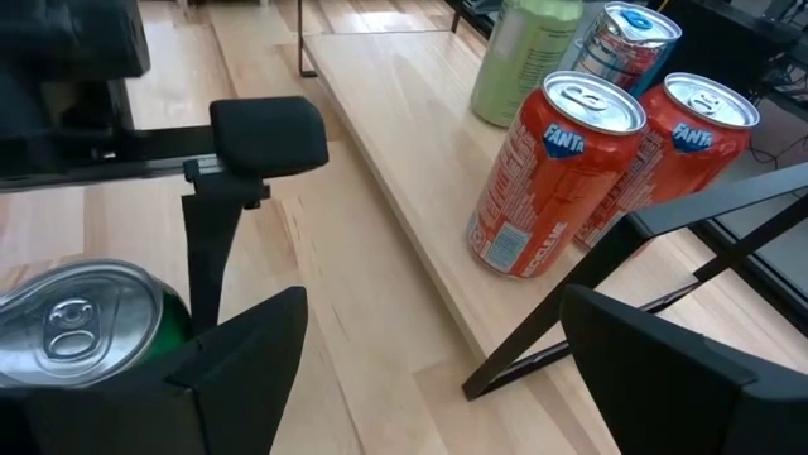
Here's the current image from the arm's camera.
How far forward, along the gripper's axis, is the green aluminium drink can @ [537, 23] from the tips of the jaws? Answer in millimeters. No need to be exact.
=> 266 mm
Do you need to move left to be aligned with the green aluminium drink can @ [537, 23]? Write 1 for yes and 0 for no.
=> 0
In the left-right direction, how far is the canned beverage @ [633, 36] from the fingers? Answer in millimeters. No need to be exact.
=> right 139 mm
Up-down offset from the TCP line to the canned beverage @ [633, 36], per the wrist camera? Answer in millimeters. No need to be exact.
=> up 81 mm
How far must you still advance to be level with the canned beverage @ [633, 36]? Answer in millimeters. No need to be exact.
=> 194 mm
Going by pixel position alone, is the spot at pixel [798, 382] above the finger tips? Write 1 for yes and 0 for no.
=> 0
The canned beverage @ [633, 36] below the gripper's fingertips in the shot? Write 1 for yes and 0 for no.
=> 0
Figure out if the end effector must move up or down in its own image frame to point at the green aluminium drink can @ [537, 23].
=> up
